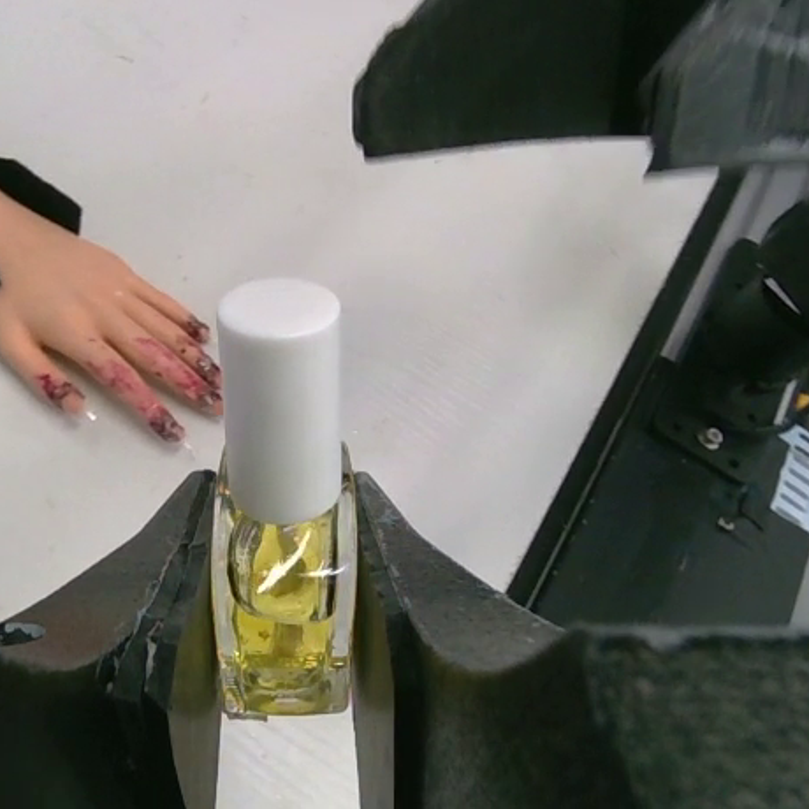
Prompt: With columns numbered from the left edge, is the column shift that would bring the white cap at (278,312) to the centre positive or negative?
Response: positive

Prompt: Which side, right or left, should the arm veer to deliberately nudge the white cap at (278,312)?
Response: left

